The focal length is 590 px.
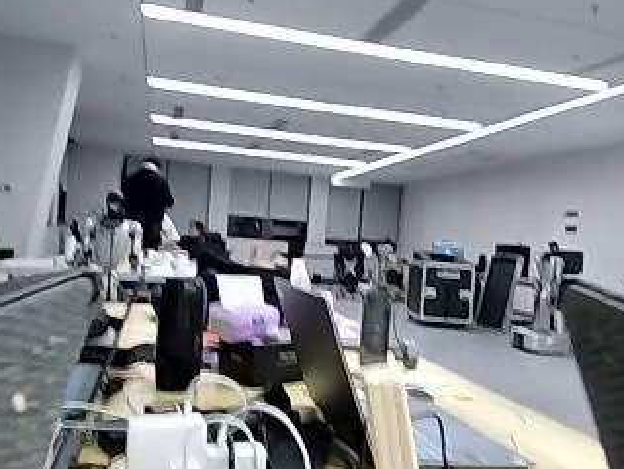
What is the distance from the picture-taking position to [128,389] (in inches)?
43.90

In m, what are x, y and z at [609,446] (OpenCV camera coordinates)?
(0.040, 0.029, 0.077)

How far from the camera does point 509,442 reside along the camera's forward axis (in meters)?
0.972

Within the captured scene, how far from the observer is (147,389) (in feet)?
3.686

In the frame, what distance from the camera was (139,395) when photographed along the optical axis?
1.071 m

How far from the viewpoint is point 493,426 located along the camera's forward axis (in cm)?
105.2

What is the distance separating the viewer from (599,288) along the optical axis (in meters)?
0.083

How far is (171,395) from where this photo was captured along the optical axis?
1079 millimetres

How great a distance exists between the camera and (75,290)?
8.6 cm

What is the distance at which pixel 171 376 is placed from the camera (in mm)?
1078
